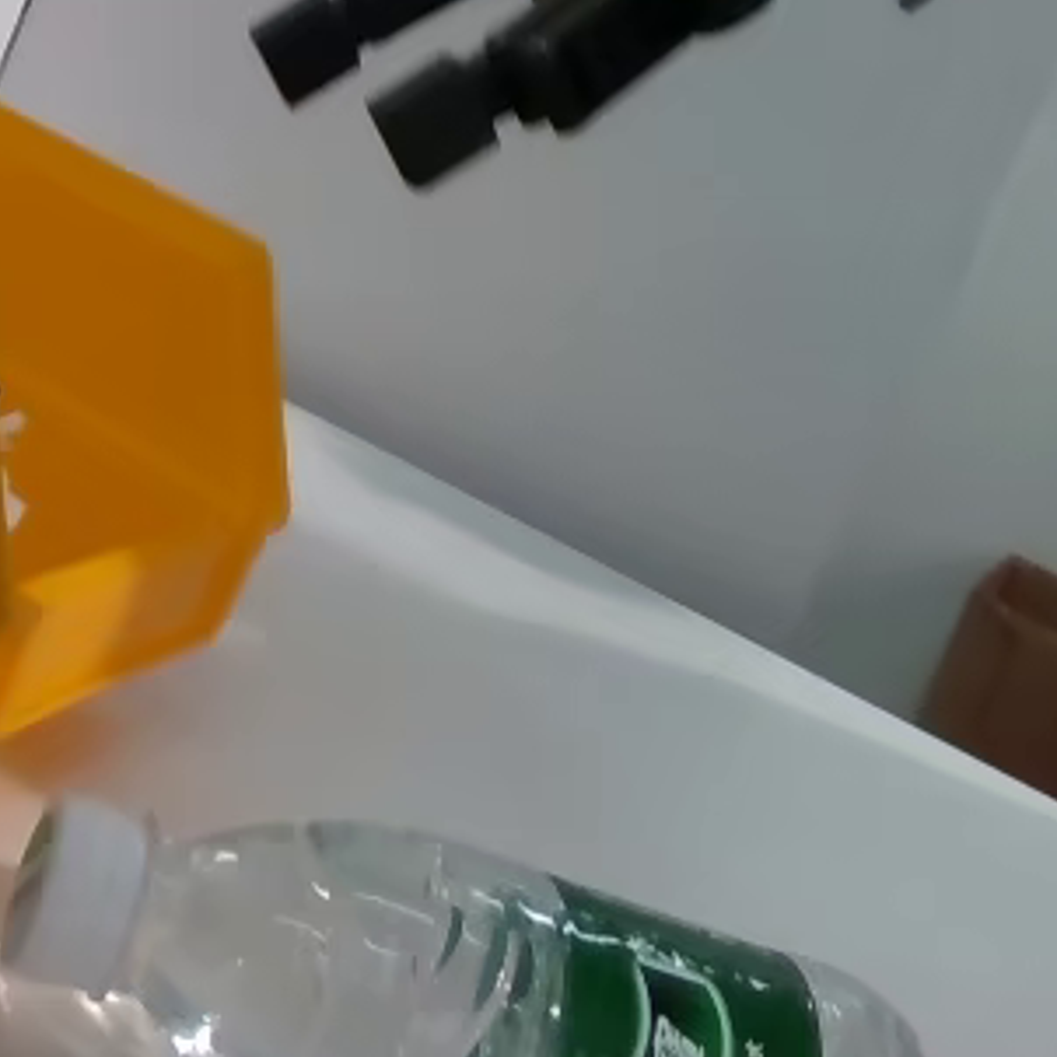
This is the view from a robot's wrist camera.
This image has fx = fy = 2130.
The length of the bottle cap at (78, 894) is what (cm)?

approximately 3.2 cm

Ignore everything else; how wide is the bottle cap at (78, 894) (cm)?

approximately 2.2 cm

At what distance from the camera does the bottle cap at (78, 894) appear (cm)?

approximately 38.5 cm

